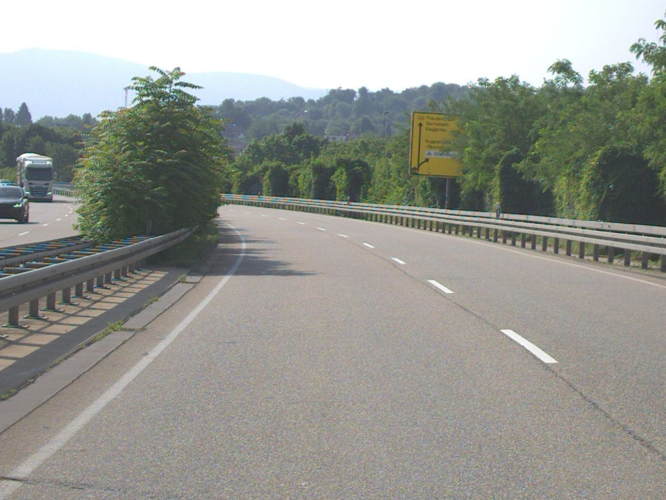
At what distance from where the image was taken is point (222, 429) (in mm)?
11924

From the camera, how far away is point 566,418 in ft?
40.6

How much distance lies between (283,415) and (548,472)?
10.0ft

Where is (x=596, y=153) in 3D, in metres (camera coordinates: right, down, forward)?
(8.93, -3.25, 61.76)

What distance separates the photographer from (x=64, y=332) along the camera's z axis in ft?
61.1

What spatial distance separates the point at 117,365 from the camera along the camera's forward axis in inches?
633

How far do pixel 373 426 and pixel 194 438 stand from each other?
1.22 m

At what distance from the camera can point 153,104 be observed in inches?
1808

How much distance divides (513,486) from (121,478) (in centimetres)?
208

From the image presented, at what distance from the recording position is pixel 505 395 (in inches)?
545

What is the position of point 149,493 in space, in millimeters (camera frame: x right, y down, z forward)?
(-935, 1232, 9395)

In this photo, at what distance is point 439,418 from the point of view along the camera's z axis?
12.5m

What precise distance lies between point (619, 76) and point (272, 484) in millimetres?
59262

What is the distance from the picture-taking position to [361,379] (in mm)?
14938

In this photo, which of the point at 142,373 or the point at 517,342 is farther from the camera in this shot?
the point at 517,342

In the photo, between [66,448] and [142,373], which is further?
[142,373]

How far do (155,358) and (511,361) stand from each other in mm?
3215

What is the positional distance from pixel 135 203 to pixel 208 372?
2030cm

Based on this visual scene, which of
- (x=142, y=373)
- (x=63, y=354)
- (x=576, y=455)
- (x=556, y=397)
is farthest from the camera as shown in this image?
(x=63, y=354)

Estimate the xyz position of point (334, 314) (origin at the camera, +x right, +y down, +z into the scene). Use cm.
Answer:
(2, 80, 2280)

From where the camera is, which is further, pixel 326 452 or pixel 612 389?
pixel 612 389

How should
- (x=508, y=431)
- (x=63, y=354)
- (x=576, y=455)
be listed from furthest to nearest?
1. (x=63, y=354)
2. (x=508, y=431)
3. (x=576, y=455)

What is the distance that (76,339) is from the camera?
58.9ft
